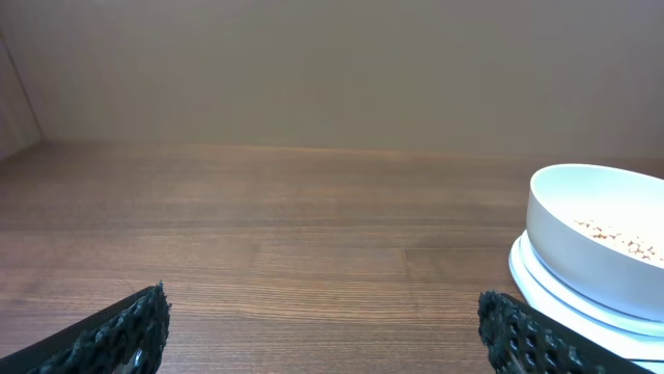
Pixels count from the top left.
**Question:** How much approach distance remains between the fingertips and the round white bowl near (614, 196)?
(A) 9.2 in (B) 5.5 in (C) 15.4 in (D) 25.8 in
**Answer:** A

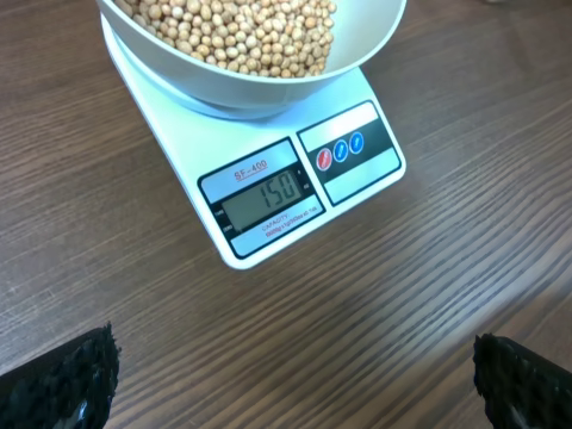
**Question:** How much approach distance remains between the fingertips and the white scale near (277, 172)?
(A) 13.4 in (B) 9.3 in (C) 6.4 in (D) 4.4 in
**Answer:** C

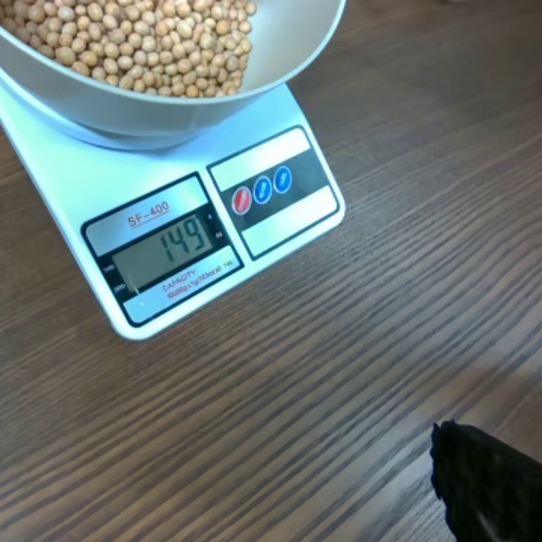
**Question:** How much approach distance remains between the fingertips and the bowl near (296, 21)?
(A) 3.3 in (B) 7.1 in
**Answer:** B

